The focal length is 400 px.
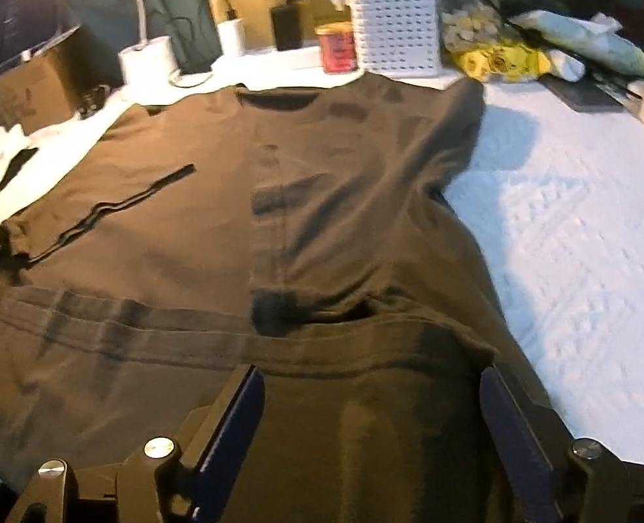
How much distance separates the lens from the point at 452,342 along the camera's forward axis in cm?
14.2

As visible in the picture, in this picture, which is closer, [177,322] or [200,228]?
[177,322]

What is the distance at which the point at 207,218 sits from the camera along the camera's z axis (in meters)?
0.272

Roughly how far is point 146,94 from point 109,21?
0.574ft

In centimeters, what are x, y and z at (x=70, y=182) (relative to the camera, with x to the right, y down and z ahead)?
(-26.5, -8.0, 35.5)

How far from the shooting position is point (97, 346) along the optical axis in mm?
202

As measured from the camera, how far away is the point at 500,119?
31.9cm

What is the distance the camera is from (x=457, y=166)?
0.241 m

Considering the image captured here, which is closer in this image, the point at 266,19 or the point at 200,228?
the point at 200,228

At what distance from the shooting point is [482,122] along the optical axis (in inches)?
12.50

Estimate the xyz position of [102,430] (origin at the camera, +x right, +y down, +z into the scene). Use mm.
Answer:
(-111, 82, 165)

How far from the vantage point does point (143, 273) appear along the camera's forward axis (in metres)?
0.242

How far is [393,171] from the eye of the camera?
253 mm

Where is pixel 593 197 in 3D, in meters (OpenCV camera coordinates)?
(0.180, -0.044, 0.222)

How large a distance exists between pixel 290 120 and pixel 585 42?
13.00 inches

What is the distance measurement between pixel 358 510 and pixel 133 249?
22.3cm

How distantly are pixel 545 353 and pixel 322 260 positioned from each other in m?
0.124

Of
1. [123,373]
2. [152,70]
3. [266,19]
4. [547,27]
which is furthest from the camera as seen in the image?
[152,70]

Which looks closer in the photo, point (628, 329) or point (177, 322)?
point (628, 329)

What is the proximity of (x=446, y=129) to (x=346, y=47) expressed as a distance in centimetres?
26.1

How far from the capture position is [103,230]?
0.288m

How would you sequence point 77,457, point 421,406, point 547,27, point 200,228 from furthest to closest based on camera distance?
point 547,27
point 200,228
point 77,457
point 421,406

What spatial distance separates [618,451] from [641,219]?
161 mm
